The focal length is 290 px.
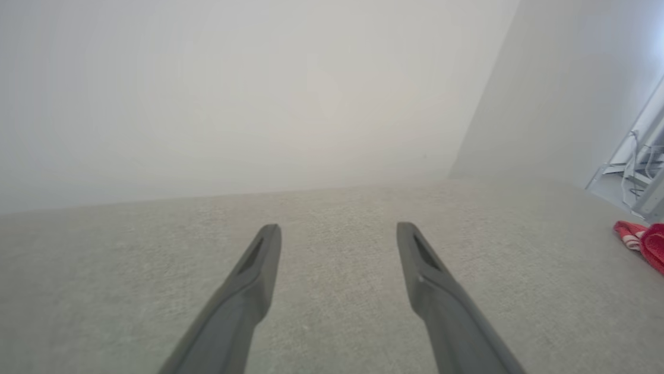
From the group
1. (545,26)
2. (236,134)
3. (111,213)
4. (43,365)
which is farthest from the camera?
(545,26)

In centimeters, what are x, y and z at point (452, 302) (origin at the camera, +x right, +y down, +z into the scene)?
(3.0, 2.9, 6.9)

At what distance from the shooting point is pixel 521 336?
0.634ft

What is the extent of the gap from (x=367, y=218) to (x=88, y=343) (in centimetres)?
23.2

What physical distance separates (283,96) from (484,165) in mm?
585

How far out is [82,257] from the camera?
0.681 feet

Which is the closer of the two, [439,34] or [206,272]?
[206,272]

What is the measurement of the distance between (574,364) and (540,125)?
31.30 inches

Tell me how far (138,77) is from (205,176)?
6.57 inches

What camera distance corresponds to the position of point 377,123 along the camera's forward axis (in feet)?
1.874

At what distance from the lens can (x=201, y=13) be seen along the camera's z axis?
1.255 feet

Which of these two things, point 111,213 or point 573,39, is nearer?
point 111,213

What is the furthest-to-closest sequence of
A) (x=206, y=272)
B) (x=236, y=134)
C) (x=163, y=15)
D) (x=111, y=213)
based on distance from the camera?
(x=236, y=134), (x=163, y=15), (x=111, y=213), (x=206, y=272)

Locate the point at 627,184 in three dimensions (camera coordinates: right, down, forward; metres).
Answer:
(1.621, -0.021, 1.462)

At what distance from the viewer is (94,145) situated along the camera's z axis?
40.6cm

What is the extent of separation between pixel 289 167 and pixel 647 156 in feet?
6.908

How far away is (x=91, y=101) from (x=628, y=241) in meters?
0.716

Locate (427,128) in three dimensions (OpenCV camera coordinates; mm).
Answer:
(207, -126, 629)

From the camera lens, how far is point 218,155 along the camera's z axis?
0.480 meters

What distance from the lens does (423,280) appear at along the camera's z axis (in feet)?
0.250

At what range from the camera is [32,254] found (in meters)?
0.204

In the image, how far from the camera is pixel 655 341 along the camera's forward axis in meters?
0.208
